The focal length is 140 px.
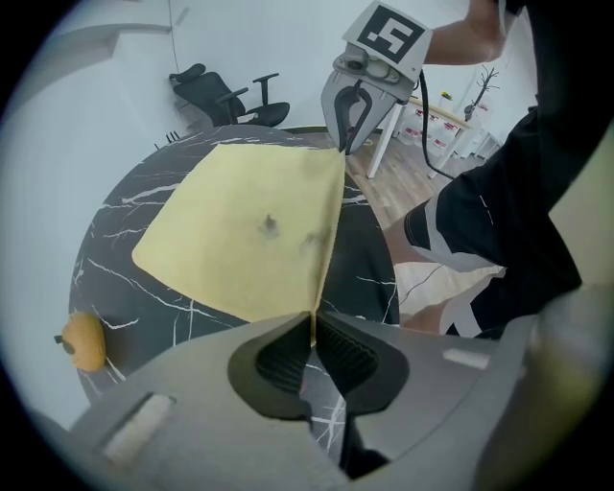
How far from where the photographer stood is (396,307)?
0.432 ft

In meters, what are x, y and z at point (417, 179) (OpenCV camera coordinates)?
(1.180, -0.677, 1.292)

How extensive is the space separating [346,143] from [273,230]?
164 millimetres

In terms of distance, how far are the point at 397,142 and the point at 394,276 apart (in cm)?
238.2

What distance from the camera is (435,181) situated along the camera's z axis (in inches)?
51.55

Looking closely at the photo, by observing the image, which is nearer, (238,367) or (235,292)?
(238,367)

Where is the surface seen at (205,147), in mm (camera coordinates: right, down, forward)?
(-236, -216, 254)

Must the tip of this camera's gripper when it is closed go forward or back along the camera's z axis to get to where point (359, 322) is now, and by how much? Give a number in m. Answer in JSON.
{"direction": "back", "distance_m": 0.028}

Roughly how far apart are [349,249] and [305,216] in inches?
2.61

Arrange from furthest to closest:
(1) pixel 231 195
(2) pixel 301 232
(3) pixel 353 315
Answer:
(1) pixel 231 195, (2) pixel 301 232, (3) pixel 353 315

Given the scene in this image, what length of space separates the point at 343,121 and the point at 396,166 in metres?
1.645

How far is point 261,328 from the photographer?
2.93 inches

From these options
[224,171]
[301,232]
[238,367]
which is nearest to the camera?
[238,367]

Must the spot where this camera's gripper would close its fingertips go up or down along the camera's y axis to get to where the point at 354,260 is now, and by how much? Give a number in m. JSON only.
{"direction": "up", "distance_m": 0.033}

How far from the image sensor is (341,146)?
0.184m

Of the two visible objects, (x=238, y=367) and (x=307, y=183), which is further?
(x=307, y=183)

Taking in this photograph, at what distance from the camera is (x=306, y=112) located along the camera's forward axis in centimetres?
133.1

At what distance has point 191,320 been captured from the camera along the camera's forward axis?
4.64 inches

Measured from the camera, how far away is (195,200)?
18.5 cm

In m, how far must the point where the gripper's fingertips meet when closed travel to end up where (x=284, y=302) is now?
0.040

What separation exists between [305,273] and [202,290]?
114mm

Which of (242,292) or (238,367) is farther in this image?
(242,292)

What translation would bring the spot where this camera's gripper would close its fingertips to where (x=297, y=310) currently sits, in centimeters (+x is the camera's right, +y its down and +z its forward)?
(-1.9, 1.5, 2.6)

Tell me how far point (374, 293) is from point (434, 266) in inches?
46.26

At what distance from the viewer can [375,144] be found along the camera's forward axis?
1.540 m

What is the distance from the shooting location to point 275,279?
14.2 centimetres

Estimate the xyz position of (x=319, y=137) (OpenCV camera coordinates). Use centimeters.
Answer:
(12.6, -124.7, 151.1)
